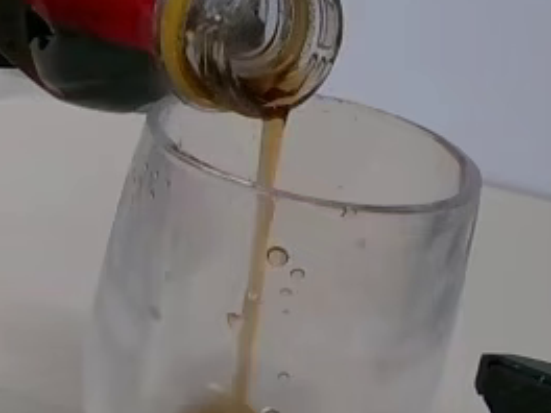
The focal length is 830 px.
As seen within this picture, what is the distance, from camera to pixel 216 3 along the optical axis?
0.127m

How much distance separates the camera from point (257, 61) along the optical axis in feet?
0.438

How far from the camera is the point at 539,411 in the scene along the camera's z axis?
9.5 centimetres

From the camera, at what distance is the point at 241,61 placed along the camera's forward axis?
0.434ft

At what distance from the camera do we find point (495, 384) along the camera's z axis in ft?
0.340
